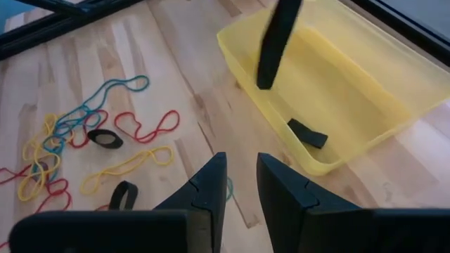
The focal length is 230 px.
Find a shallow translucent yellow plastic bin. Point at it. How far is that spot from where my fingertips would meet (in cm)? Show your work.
Where the fingertips would meet: at (246, 164), depth ≈ 10.9 cm
Shallow translucent yellow plastic bin: at (356, 86), depth ≈ 33.6 cm
Ahead = object depth − fingertip depth = 33.6 − 10.9 = 22.7 cm
Right of the fingertips ≈ 18.6 cm
Down from the fingertips ≈ -7.5 cm
Straight-line distance = √(ahead² + right² + down²) = √(22.7² + 18.6² + (-7.5)²) = 30.3 cm
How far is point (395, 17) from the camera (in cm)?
37.1
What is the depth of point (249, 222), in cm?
27.1
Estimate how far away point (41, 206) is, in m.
0.325
